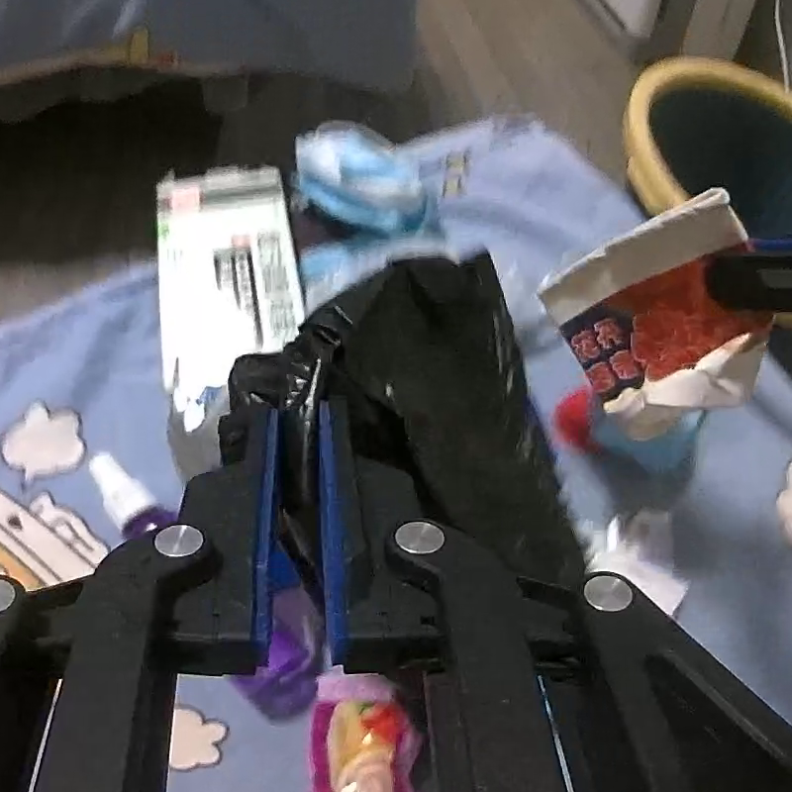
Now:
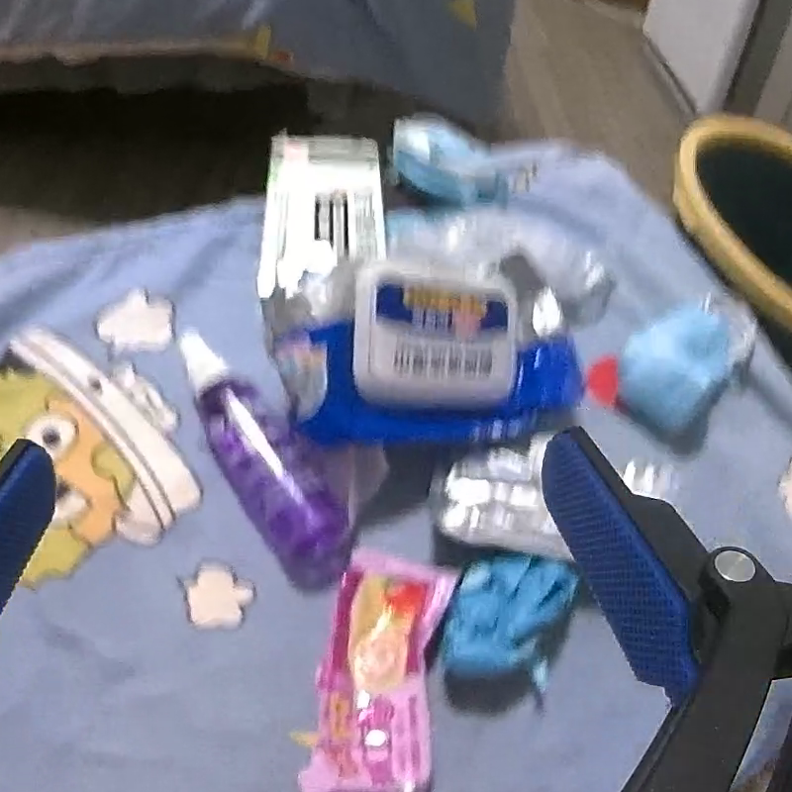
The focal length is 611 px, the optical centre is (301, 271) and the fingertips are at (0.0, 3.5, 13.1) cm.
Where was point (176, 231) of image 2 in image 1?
[68, 313]
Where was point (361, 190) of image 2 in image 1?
[266, 234]
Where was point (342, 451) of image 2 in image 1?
[288, 585]
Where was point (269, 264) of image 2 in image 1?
[169, 350]
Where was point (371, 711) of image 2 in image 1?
out of view
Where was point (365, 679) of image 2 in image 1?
out of view
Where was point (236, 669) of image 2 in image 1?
out of view
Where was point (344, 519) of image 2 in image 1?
[303, 651]
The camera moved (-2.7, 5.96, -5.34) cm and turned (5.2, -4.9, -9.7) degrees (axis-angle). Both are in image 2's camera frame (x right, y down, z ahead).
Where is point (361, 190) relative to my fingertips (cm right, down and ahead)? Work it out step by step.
In image 1: (266, 234)
Lens distortion: small
Without the rotation = (266, 234) rotated by (-5.2, 4.9, 9.7) degrees = (320, 288)
Parallax in y = 288 - 190 = 98 px
Pixels from centre = 288 - 271 = 17 px
Depth = (focal length × move down - pixels from centre × move ahead) / parallax = (611 × 5.96 - 17 × (-5.34)) / 98 = (3641.56 - (-90.78)) / 98 = 3732.34 / 98 = 38.1 cm
Right of the camera = (x - centre x) × depth / focal length = (361 - 301) × 38.1 / 611 = 3.7 cm
Down from the camera = (y - centre y) × depth / focal length = (190 - 271) × 38.1 / 611 = -5.1 cm
Offset = (right, down, depth) - fingertips = (3.7, -5.1, 38.1) - (0.0, 3.5, 13.1) = (3.7, -8.6, 25.0) cm
Between the fingers? no
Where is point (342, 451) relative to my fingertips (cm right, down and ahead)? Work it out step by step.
In image 1: (288, 585)
Lens distortion: too large to triangulate
Depth ≈ 25.5 cm
Right of the camera ≈ 1.8 cm
Down from the camera ≈ 7.8 cm
Offset = (right, down, depth) - fingertips = (1.8, 7.8, 25.5) - (0.0, 3.5, 13.1) = (1.8, 4.3, 12.4) cm
Between the fingers? no
